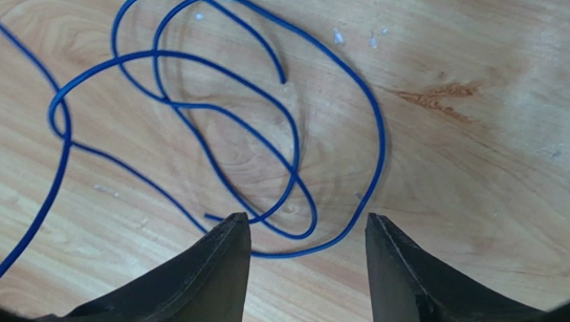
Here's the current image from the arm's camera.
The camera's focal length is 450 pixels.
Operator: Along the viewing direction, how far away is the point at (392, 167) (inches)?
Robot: about 5.8 in
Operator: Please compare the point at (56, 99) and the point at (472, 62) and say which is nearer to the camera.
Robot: the point at (472, 62)
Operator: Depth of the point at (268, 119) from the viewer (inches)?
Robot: about 6.2 in
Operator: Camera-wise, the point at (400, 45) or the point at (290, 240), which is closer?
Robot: the point at (400, 45)
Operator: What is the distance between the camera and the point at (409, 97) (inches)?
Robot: about 5.4 in
